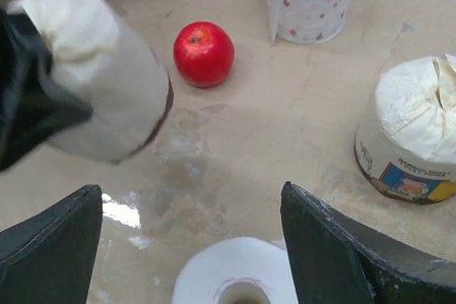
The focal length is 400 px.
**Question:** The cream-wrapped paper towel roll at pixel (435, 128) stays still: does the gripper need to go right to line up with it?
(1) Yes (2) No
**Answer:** 1

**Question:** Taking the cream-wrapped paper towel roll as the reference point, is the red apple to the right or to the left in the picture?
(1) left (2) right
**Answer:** 1

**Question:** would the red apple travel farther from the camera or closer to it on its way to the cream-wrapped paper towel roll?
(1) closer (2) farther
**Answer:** 1

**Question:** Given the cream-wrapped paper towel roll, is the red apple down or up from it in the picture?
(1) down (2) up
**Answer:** 2

